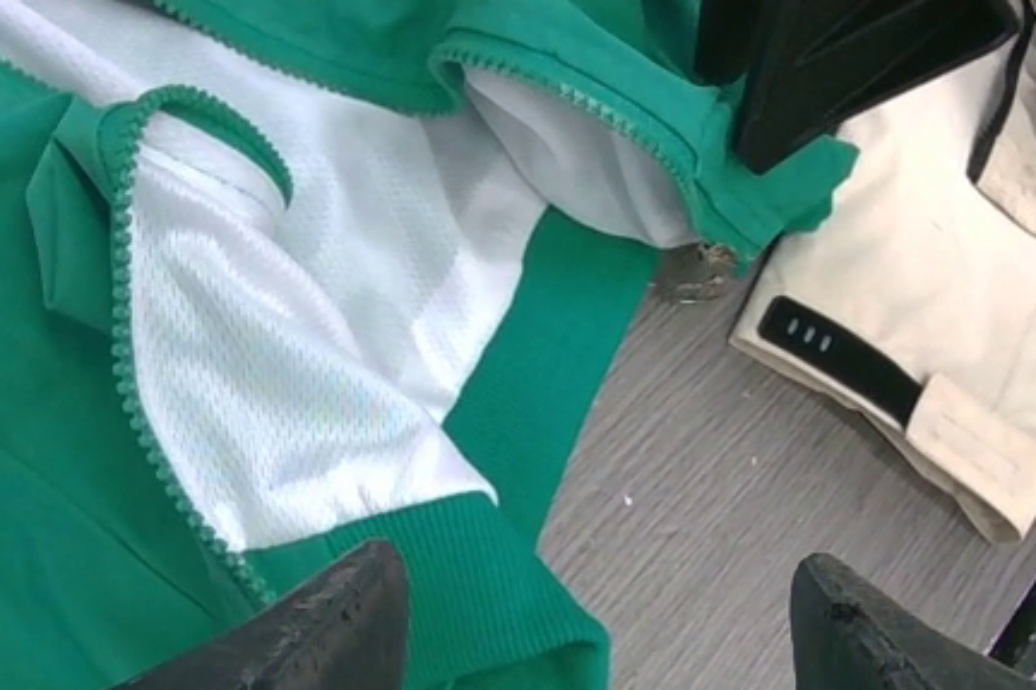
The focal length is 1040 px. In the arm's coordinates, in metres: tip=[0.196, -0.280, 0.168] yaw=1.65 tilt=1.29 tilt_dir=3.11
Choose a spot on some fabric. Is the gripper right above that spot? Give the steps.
Fabric: at (92, 304)
Spot straight below the gripper: (442, 679)
Offset right in the image ≈ -0.081 m
Offset up in the image ≈ 0.066 m
Image right, in the arm's axes = (cos(yaw), sin(yaw)) = (cos(1.65), sin(1.65)) = (-0.079, 0.997)
Image up, in the arm's axes = (-sin(yaw), cos(yaw)) = (-0.997, -0.079)
Move = offset right × image right + offset up × image up = -0.081 × (-0.079, 0.997) + 0.066 × (-0.997, -0.079) = (-0.059, -0.086) m
New position = tip + move = (0.196, -0.280) + (-0.059, -0.086) = (0.137, -0.366) m
Length of the move = √((-0.059)² + (-0.086)²) = 0.104 m
Lined up (within 0.02 m)? 0.104 ≥ 0.02, so no
